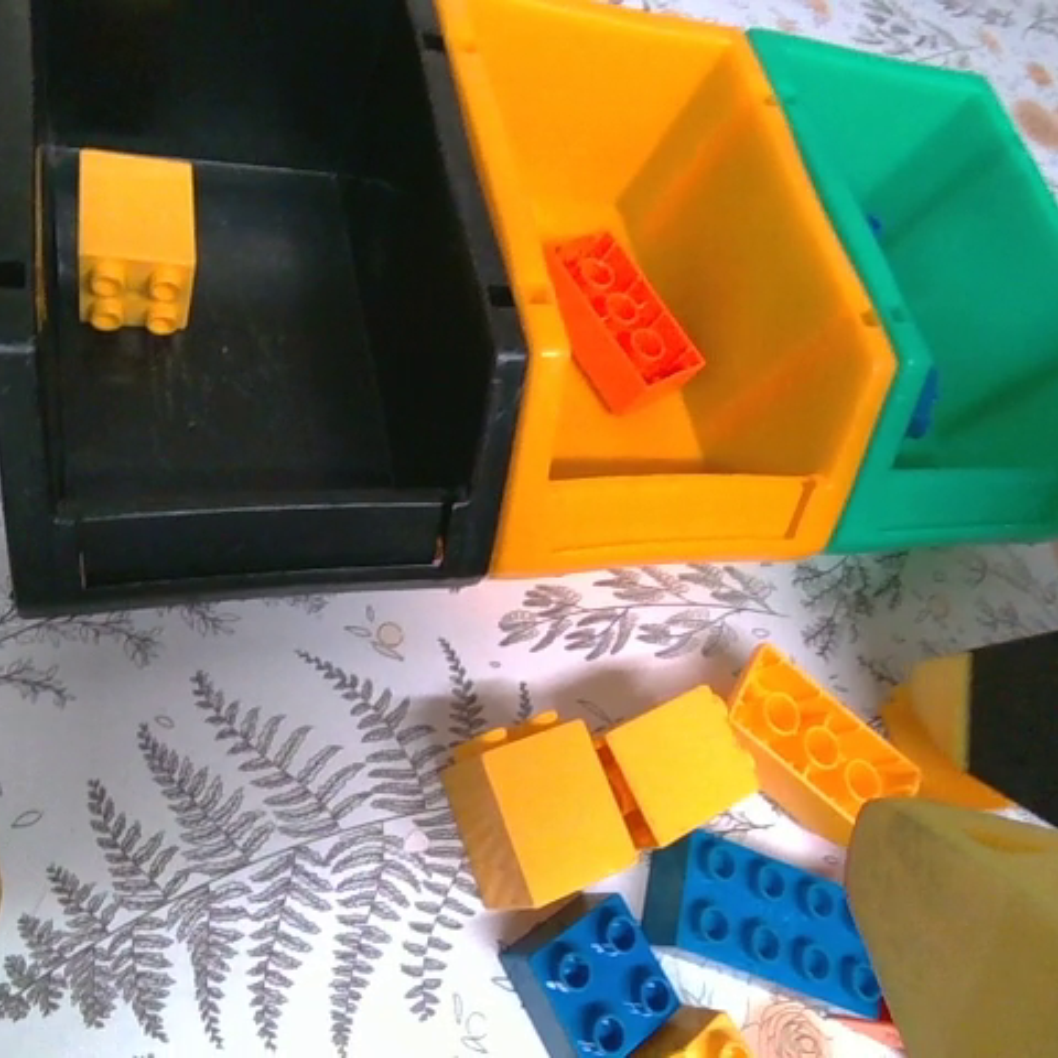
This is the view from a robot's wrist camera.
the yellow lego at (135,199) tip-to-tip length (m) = 0.048
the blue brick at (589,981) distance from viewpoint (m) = 0.207
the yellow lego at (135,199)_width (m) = 0.031
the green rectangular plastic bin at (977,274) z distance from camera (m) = 0.338
